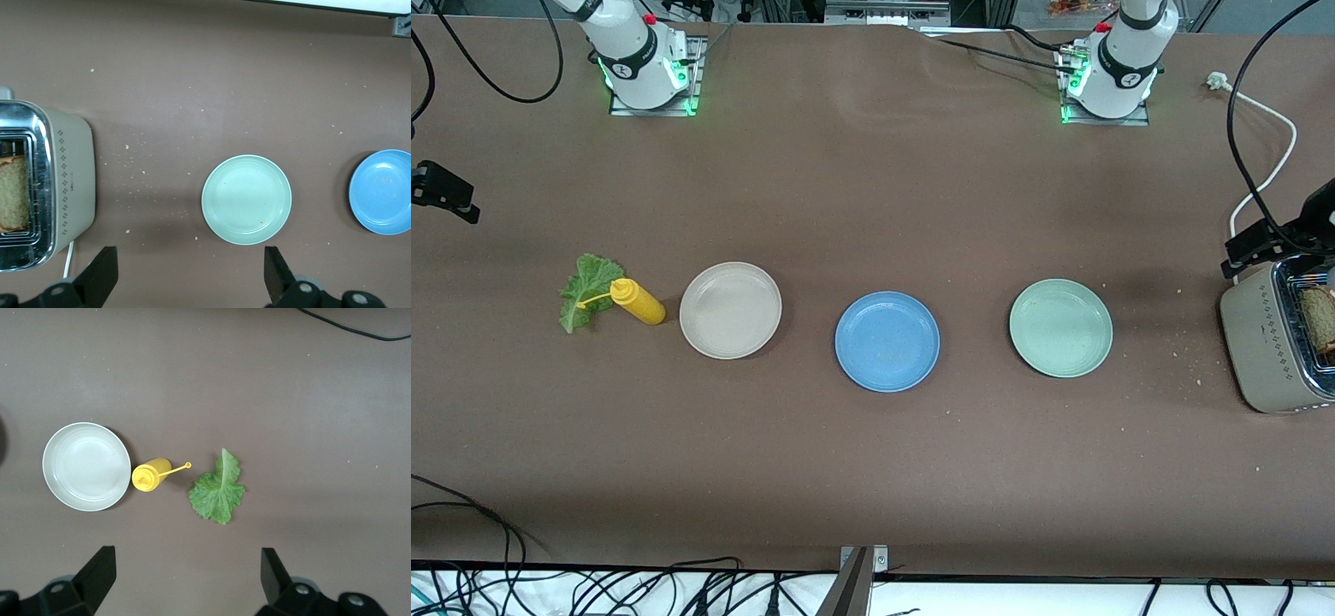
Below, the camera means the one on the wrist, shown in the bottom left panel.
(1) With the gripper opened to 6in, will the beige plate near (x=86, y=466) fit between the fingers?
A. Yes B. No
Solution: B
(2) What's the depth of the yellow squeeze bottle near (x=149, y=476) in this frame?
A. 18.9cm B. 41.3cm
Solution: B
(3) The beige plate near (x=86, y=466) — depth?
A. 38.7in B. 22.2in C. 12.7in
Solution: B
